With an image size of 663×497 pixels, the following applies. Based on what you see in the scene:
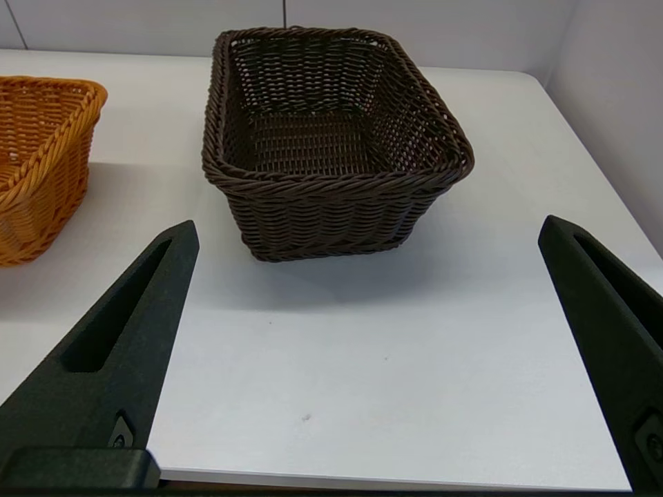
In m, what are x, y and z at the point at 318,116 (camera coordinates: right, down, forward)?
(-0.016, -0.163, 0.551)

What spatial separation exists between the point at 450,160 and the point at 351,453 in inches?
8.65

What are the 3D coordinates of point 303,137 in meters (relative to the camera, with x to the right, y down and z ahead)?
(-0.032, -0.127, 0.514)

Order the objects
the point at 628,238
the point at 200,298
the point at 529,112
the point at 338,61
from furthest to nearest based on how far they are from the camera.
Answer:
1. the point at 529,112
2. the point at 338,61
3. the point at 628,238
4. the point at 200,298

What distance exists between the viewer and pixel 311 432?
0.868 feet

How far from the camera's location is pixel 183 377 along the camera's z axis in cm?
29.0

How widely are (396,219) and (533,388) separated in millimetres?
151

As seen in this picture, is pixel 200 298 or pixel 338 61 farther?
pixel 338 61

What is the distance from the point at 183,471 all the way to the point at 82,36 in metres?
0.691

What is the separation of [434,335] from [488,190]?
0.203 meters

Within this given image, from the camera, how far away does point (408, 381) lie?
292mm

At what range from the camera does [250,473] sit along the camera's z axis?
247mm

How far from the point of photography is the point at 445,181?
31.7cm

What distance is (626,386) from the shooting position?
0.085 meters

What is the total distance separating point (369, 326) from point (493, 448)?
111mm

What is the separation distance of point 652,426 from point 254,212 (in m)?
0.278

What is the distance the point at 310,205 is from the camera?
0.318 m

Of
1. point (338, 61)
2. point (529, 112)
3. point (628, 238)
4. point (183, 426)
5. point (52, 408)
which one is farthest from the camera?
point (529, 112)

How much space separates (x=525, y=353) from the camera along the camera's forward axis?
31.0 cm

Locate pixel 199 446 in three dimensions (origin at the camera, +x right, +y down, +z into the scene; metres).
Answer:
(-0.077, 0.115, 0.256)

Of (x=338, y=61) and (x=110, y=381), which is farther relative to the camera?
(x=338, y=61)

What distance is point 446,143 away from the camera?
35.2 centimetres

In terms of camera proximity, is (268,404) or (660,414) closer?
(660,414)
